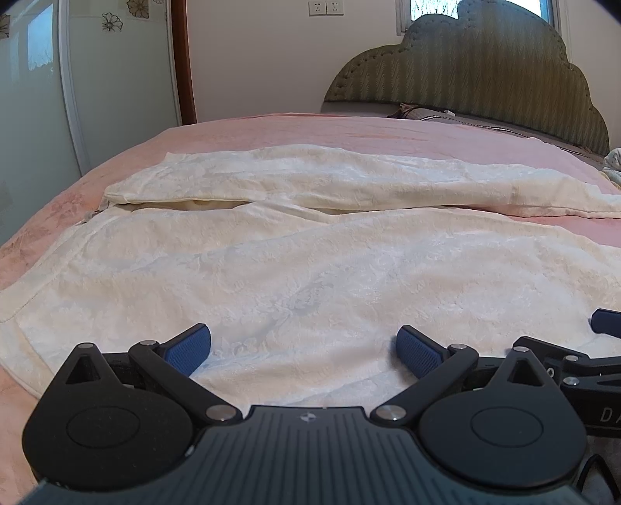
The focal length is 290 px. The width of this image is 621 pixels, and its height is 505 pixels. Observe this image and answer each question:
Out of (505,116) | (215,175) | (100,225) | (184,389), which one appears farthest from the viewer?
(505,116)

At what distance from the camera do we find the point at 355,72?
1.215 meters

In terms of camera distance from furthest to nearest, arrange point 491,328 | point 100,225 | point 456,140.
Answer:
point 456,140 > point 100,225 > point 491,328

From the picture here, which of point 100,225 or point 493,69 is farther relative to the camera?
point 493,69

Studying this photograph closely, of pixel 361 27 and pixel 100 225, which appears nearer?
pixel 100 225

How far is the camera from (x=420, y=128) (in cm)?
60.0

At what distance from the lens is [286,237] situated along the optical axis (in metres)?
0.216

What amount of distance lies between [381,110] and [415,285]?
1.427 meters

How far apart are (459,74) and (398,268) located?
5.015ft

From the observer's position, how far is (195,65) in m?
1.268

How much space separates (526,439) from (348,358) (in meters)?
0.107

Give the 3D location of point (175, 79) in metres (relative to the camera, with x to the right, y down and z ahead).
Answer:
(-0.727, -0.999, 1.248)

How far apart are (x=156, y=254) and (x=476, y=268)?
244 mm

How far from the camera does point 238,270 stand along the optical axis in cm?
19.2

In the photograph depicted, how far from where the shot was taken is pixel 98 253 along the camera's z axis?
19.7 centimetres

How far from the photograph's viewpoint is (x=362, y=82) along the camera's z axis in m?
1.240

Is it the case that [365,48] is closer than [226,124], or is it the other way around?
[226,124]

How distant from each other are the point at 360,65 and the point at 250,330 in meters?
1.475

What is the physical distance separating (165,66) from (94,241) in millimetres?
1461

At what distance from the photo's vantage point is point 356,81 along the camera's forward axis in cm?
124.1

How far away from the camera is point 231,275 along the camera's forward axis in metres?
0.189

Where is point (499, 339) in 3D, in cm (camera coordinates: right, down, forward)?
(11.6, 4.8, 14.3)

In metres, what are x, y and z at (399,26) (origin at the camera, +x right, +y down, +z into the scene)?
(0.468, -1.192, 1.064)
